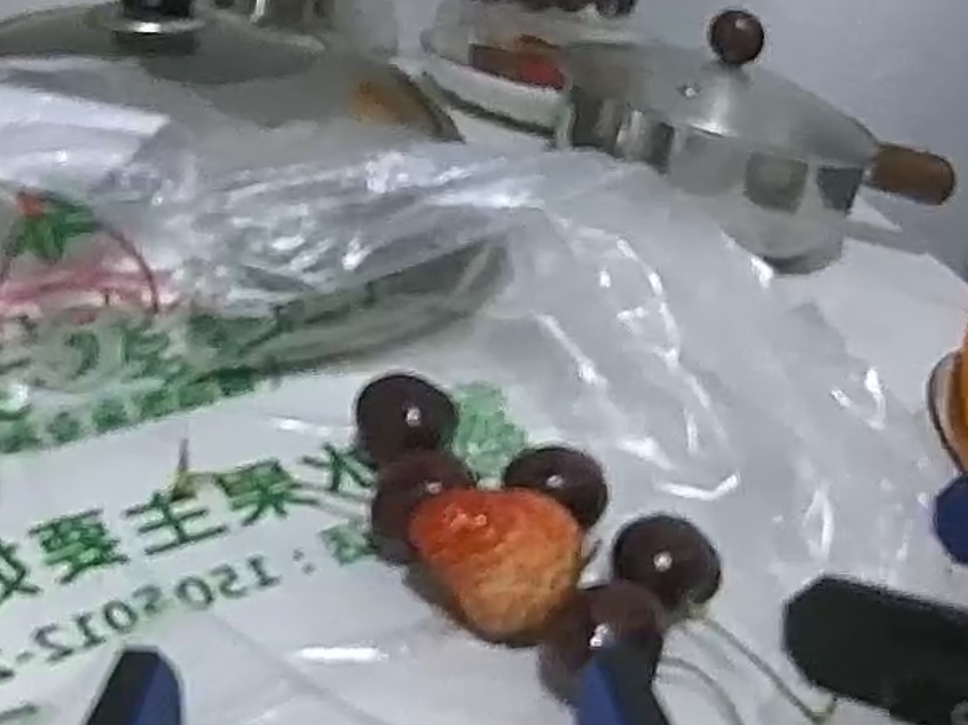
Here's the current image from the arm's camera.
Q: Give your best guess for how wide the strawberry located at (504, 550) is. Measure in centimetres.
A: 3.3 centimetres
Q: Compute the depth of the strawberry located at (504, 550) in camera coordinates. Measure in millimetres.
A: 212 millimetres
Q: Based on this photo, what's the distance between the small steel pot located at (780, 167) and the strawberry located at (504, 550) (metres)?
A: 0.274 metres
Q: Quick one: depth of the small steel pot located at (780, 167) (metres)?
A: 0.392 metres
